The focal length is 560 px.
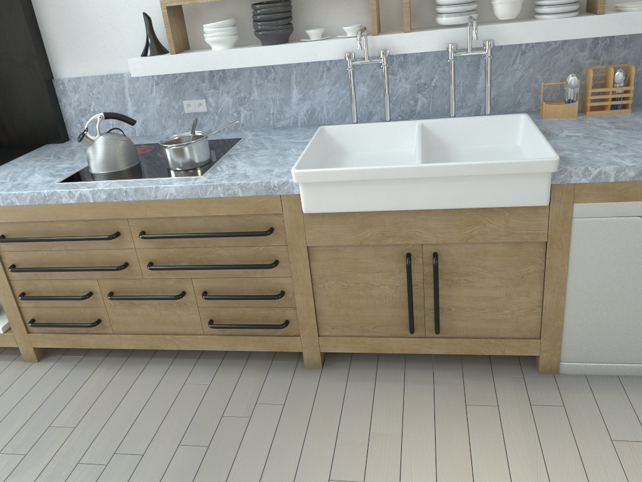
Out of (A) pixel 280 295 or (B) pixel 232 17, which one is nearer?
(A) pixel 280 295

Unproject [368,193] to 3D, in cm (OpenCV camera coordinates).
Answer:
(19, -12, 223)

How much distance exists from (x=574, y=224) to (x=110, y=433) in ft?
6.97

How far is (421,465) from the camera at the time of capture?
209cm

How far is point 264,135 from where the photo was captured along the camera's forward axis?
3019mm

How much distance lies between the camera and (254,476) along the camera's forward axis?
6.96 feet

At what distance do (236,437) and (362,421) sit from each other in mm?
530

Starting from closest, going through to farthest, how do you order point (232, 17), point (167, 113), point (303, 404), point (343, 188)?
point (343, 188) < point (303, 404) < point (232, 17) < point (167, 113)

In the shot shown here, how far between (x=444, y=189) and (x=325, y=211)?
0.49 m

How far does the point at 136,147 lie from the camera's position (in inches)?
121

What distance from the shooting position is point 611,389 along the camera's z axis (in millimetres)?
2345

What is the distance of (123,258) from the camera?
8.55 ft

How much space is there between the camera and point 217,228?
2.46 meters

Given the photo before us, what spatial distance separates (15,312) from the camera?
9.33 ft

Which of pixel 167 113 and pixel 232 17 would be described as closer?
pixel 232 17

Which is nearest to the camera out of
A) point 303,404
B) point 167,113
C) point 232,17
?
point 303,404

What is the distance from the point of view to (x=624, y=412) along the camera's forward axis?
222 centimetres

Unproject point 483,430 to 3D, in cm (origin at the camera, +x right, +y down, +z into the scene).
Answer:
(65, 82, 221)

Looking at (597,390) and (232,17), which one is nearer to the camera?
(597,390)

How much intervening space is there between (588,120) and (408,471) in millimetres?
1785

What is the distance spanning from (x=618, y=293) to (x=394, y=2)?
5.68ft

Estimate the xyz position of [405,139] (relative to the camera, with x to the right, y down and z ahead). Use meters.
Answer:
(0.43, -0.42, 2.78)

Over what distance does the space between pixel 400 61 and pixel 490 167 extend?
3.53 ft
